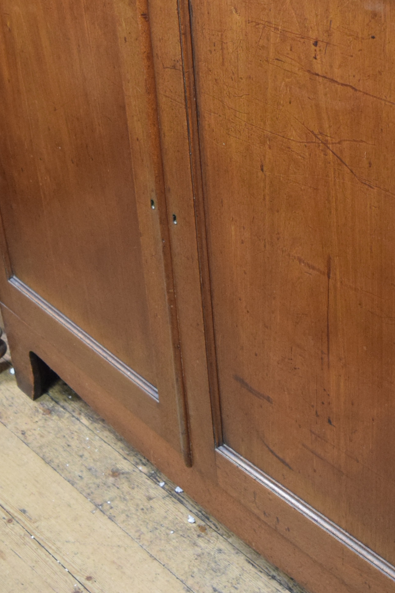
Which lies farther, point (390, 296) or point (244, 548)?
point (244, 548)

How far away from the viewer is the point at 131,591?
1733 mm

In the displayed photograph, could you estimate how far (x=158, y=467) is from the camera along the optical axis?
5.89 feet

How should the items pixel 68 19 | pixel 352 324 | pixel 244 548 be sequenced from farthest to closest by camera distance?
1. pixel 244 548
2. pixel 68 19
3. pixel 352 324

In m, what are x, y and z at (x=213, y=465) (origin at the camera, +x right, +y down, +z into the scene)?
(0.03, 0.25, 1.62)

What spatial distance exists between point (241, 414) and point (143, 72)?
0.50 meters

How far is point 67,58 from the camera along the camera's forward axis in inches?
57.7

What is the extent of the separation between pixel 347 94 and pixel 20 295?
1.05m

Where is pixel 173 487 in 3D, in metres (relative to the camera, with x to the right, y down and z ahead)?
(-0.04, 0.33, 1.89)

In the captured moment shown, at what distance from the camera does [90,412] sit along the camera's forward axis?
2071 millimetres

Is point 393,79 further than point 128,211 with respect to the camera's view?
No

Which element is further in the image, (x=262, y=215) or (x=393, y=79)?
(x=262, y=215)

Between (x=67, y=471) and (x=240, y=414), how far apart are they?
554mm

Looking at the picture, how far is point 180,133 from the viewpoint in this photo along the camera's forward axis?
130 centimetres

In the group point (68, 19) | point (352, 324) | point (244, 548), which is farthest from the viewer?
point (244, 548)

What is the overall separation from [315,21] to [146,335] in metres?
0.73

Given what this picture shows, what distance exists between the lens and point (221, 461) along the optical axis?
159 cm

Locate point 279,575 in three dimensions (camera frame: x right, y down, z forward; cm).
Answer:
(13, 44, 173)

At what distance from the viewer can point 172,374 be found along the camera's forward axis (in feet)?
5.21

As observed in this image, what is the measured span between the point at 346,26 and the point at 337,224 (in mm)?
236

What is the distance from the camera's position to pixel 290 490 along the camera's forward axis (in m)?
1.48

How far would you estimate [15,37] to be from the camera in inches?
61.4

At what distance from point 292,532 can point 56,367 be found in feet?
2.06
